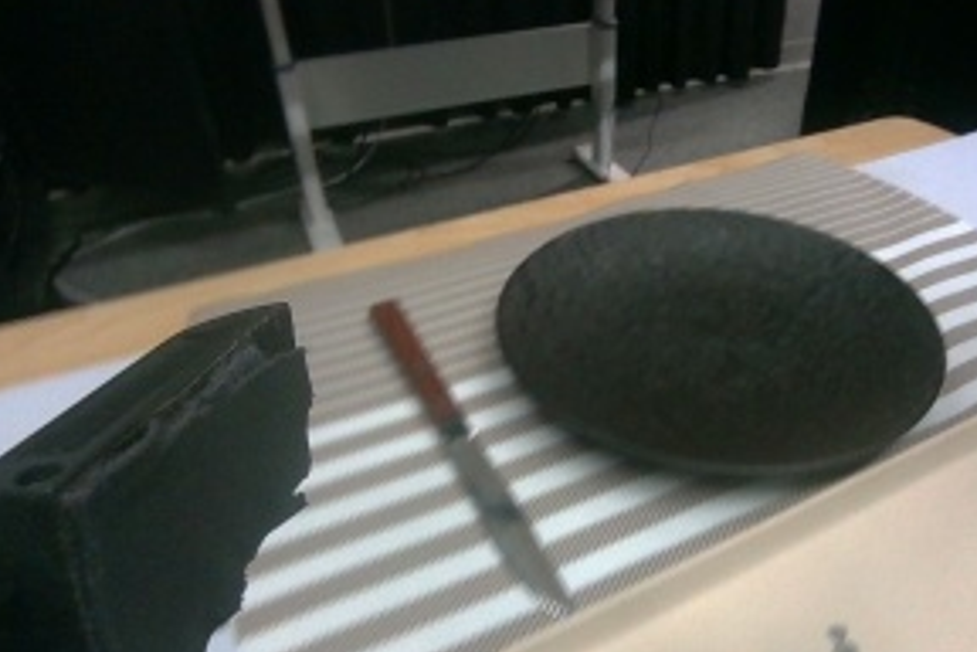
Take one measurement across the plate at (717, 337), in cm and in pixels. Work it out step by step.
Real size ≈ 20.3 cm
Edge pixels: (500, 341), (944, 341)
Size in the image = 944 − 500 = 444 px
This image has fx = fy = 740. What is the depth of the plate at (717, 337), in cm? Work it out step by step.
Distance from the camera = focal length × real size / size in the image = 740 × 20.3 / 444 = 33.8 cm
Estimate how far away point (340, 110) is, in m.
1.668
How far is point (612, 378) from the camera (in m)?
0.331
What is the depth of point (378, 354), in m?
0.360
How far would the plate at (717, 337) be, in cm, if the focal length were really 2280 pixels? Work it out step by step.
Distance from the camera = focal length × real size / size in the image = 2280 × 20.3 / 444 = 104.2 cm
